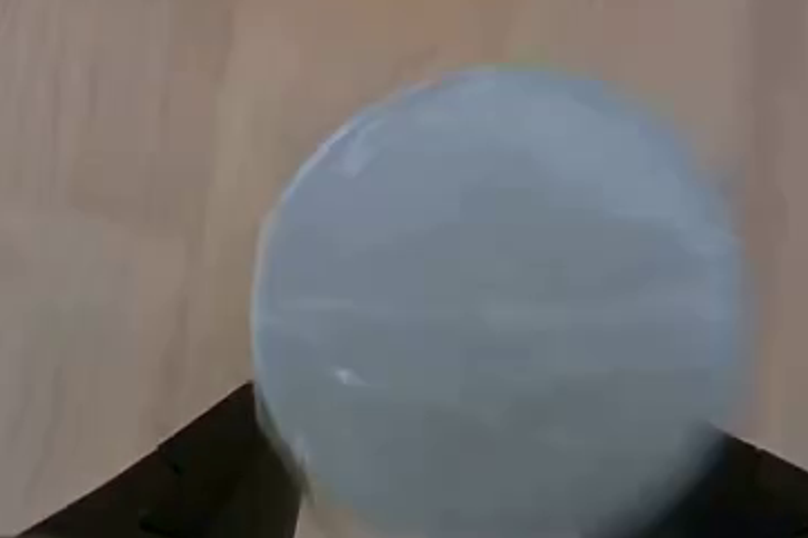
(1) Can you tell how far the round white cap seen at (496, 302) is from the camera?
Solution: Around 8cm.
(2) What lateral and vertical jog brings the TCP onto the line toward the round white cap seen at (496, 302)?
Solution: 0cm to the right and 3cm up.
